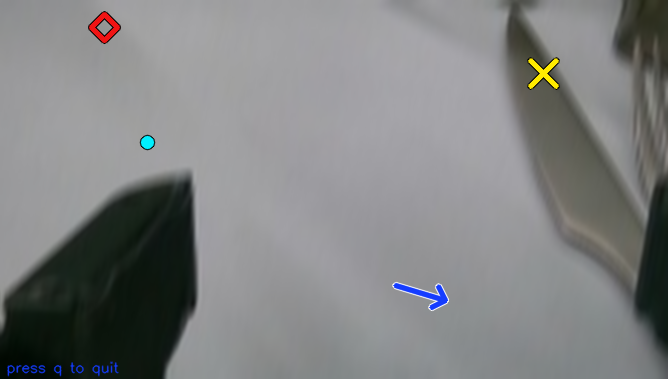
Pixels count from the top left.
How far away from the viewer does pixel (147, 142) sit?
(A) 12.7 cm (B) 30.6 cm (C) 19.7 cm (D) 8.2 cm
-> (C) 19.7 cm
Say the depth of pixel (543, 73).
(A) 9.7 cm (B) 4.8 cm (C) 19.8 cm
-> (C) 19.8 cm
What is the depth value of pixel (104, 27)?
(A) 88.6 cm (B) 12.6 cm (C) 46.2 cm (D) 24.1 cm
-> (D) 24.1 cm
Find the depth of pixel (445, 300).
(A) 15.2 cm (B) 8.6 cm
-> (A) 15.2 cm
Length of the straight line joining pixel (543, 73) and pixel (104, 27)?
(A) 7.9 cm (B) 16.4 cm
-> (B) 16.4 cm
